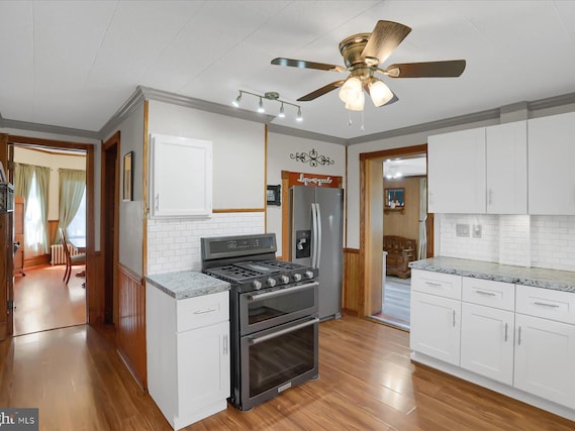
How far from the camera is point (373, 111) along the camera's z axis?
3271 millimetres

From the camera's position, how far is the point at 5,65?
222 cm

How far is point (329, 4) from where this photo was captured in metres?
1.55

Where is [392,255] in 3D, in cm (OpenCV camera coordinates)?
(232, 89, 727)

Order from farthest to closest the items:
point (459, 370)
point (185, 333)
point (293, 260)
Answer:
1. point (293, 260)
2. point (459, 370)
3. point (185, 333)

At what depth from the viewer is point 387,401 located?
2.55 m

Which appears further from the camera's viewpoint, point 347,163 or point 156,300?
point 347,163

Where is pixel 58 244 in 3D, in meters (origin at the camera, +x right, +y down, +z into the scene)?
(-5.55, 0.71, 8.13)

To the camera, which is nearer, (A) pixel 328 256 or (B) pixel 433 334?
(B) pixel 433 334

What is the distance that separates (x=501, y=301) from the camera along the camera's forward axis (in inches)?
103

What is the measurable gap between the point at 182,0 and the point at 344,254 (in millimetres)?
3687

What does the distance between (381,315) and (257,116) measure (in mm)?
3097

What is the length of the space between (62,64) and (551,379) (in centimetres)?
401

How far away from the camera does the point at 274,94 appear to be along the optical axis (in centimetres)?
277

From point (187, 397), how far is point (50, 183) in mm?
7839

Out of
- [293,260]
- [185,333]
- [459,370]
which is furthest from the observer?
[293,260]

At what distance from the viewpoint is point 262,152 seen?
3406 mm

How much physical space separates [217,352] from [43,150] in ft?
25.8

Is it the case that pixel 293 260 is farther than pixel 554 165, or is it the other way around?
pixel 293 260

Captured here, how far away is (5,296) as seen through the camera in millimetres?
3739

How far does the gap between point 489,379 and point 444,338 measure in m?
0.43

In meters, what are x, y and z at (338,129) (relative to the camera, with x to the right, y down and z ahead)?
(0.62, -1.05, 4.07)

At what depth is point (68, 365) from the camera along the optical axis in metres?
3.10
